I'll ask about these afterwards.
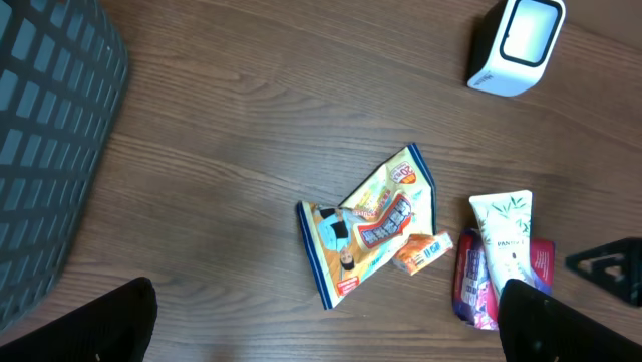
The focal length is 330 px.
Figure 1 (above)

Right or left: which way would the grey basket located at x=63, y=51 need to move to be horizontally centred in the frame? right
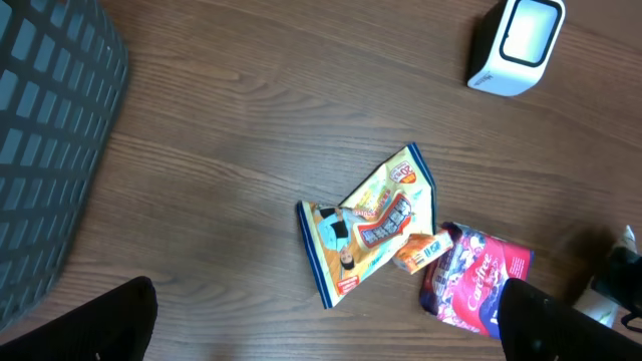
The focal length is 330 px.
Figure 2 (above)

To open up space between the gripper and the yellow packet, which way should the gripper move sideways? left
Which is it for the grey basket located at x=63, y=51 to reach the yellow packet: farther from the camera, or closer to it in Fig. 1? farther
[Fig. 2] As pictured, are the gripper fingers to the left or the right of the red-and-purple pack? left
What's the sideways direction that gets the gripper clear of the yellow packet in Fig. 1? left
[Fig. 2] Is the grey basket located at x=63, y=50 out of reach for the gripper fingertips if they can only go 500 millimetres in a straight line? no
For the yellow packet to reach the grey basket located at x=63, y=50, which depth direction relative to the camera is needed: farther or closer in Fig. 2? closer
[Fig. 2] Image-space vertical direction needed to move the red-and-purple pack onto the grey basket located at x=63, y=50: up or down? up
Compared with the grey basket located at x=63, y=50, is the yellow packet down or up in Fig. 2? down
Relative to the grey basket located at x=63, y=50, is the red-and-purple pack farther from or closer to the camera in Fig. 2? farther
